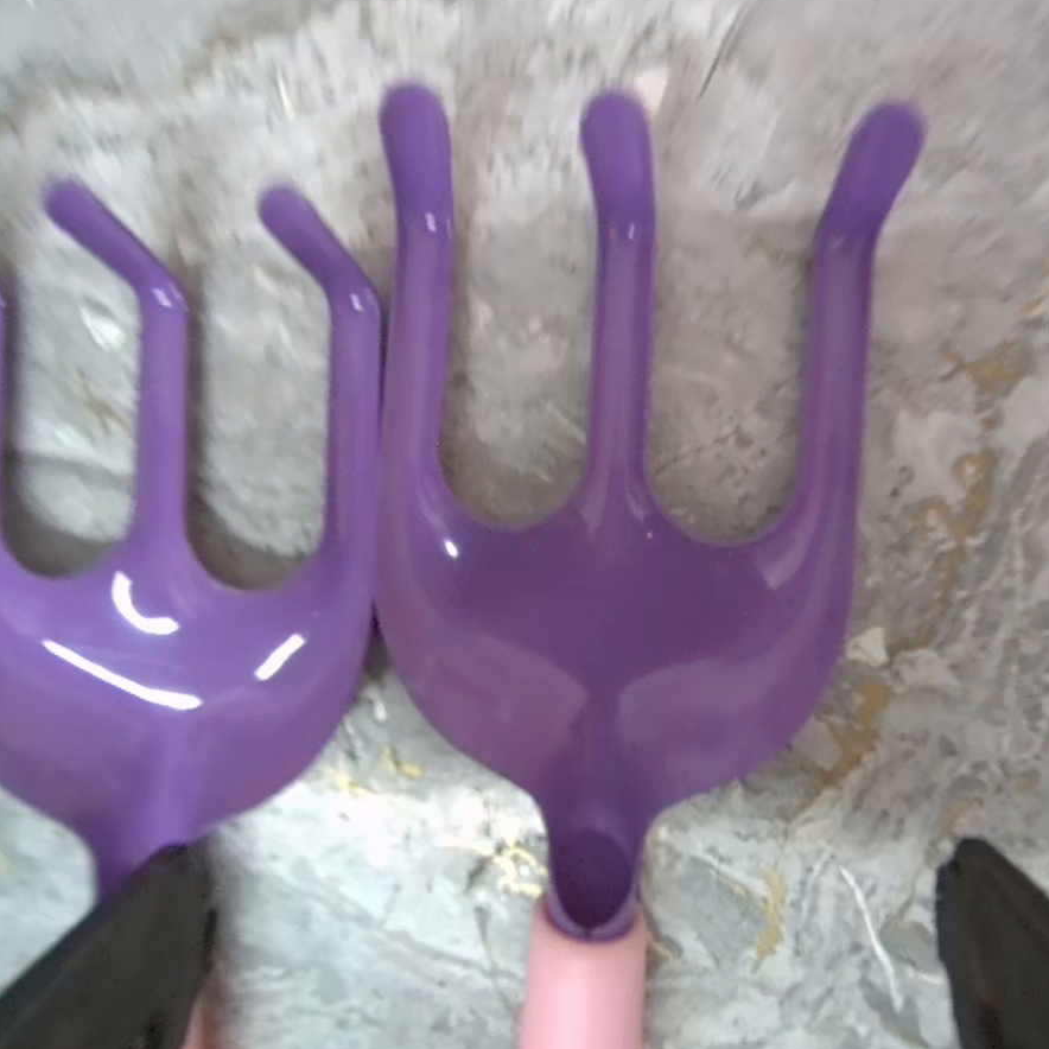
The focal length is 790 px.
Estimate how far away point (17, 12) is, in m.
0.13
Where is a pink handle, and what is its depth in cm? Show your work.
Location: (572, 1003)
Edges: (520, 1029), (641, 1032)
Size in pixels = √((641 − 520)² + (1032 − 1029)²) = 121 px
True size ≈ 1.8 cm
Depth = focal length × true size / size in pixels = 790 × 1.8 / 121 = 11.8 cm
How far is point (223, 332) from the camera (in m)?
0.13
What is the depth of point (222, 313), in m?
0.13
